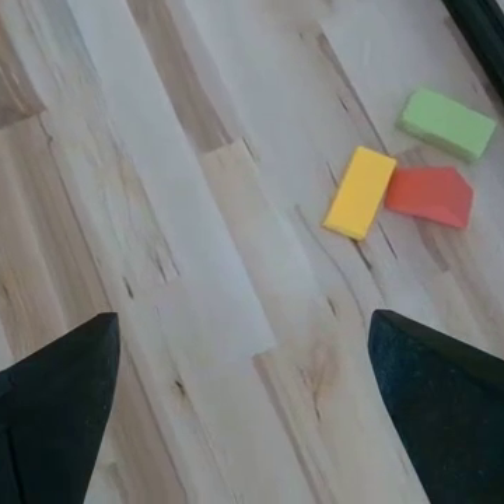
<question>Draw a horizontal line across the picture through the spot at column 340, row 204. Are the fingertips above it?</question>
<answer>Nope</answer>
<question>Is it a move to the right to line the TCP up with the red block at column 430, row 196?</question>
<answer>Yep</answer>
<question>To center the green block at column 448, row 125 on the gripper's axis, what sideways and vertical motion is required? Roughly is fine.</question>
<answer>Right by 16 cm, up by 3 cm</answer>
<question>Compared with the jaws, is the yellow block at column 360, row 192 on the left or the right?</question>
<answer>Right</answer>
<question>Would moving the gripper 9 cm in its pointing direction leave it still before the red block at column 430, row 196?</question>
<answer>Yep</answer>
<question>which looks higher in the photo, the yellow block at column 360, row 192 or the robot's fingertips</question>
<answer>The yellow block at column 360, row 192</answer>
